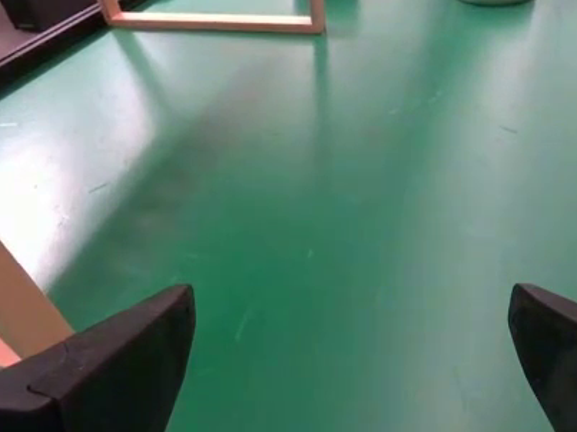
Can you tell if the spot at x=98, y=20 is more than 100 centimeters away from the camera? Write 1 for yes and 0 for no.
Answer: 0
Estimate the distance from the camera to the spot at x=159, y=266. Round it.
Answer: 26 centimeters or so.
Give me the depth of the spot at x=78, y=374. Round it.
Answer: The spot at x=78, y=374 sits about 6 centimeters away.
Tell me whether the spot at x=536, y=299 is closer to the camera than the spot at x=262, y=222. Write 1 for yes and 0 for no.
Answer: 1
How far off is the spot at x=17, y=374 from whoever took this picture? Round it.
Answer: About 6 centimeters from the camera.
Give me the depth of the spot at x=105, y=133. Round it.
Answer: About 37 centimeters from the camera.
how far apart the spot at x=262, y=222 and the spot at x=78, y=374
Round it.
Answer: It's about 21 centimeters.
